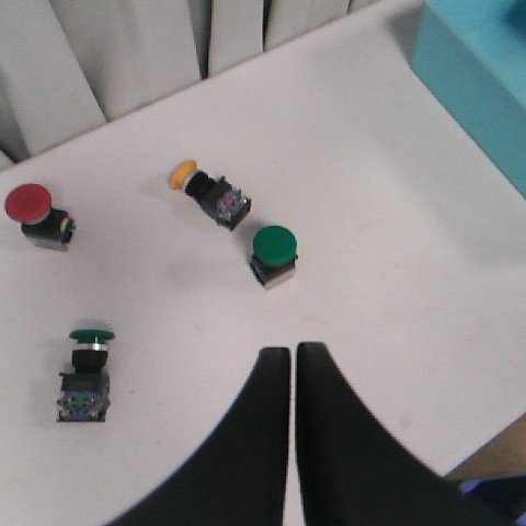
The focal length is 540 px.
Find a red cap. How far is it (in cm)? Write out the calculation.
Position in the image: (27, 203)
Edge pixels: (24, 184), (32, 222)
Span in the image = √((32 - 24)² + (222 - 184)²) = 39 px
Actual span ≈ 3.6 cm
Distance from the camera = focal length × actual span / span in the image = 540 × 3.6 / 39 = 49.8 cm
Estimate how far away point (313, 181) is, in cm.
58.4
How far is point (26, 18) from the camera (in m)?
0.421
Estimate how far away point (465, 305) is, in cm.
53.9
